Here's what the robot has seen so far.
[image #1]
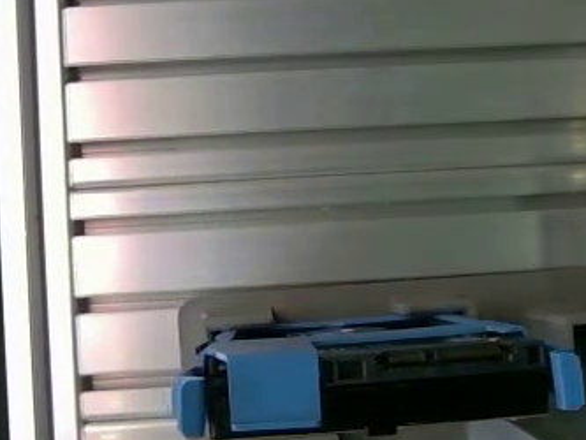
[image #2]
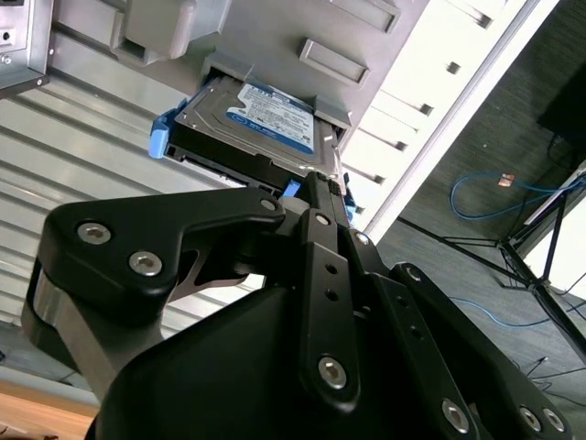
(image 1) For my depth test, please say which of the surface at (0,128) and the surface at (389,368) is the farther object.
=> the surface at (0,128)
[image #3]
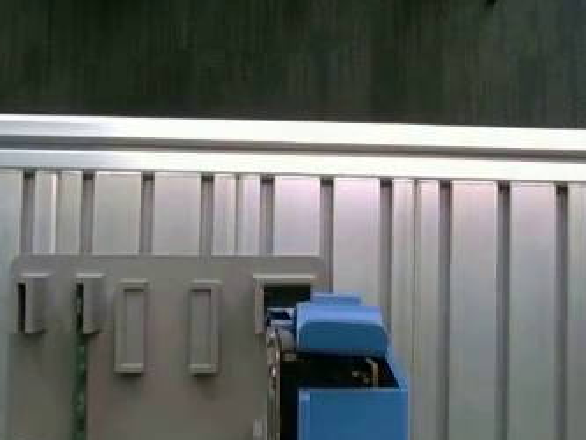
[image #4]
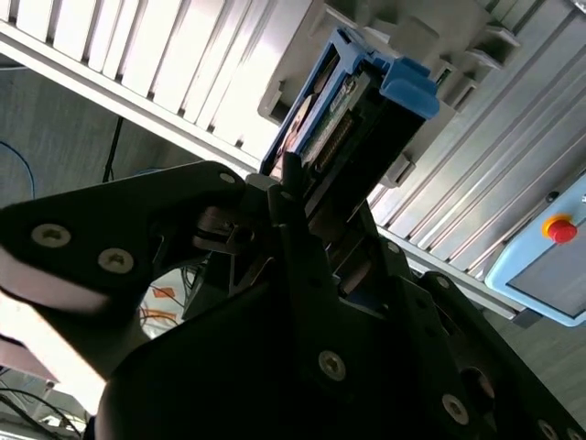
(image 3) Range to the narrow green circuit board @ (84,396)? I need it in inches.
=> 17.2 in
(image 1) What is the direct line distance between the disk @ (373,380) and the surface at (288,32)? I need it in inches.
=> 8.7 in
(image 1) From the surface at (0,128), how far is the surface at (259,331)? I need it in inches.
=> 6.8 in
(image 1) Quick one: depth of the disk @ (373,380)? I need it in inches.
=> 7.9 in
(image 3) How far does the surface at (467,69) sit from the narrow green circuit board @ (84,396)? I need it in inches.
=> 42.8 in
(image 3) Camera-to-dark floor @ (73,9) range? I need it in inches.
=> 51.9 in
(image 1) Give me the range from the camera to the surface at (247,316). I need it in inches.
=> 13.5 in
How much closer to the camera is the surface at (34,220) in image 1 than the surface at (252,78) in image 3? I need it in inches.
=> 37.8 in
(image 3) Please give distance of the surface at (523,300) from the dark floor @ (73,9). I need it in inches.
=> 44.1 in
